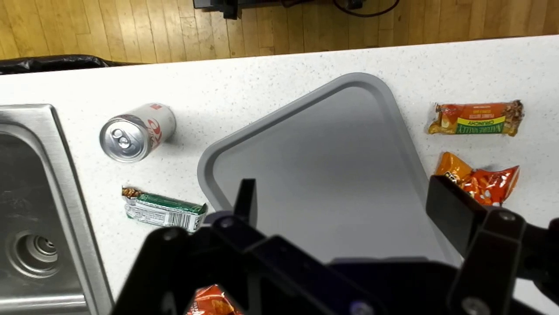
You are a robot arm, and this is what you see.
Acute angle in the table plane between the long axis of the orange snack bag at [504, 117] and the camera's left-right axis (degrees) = 0
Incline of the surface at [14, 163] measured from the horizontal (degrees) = 2
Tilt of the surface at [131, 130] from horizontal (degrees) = 5
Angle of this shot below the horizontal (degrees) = 72
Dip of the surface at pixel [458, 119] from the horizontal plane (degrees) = 6
